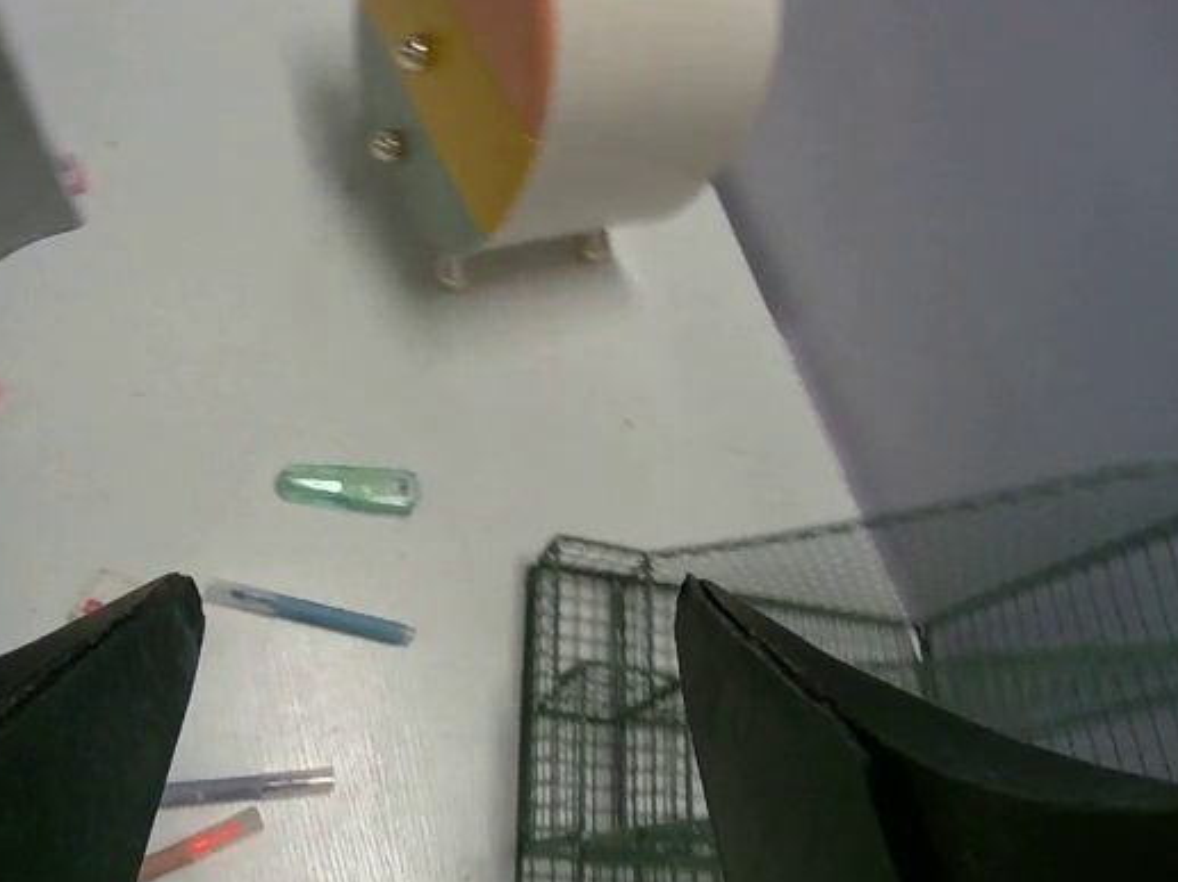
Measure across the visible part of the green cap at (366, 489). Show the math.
Actual span ≈ 8.7 cm
Opposite edges: (276, 484), (417, 493)
Span in the image = sqrt((417 - 276)^2 + (493 - 484)^2) = 141 px
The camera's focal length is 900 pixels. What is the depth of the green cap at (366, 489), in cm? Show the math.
Depth = focal length * actual span / span in the image = 900 * 8.7 / 141 = 55.5 cm
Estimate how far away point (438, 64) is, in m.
0.534
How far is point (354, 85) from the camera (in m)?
0.706
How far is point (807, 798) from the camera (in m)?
0.094
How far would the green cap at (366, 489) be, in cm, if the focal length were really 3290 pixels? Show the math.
Depth = focal length * actual span / span in the image = 3290 * 8.7 / 141 = 203.0 cm
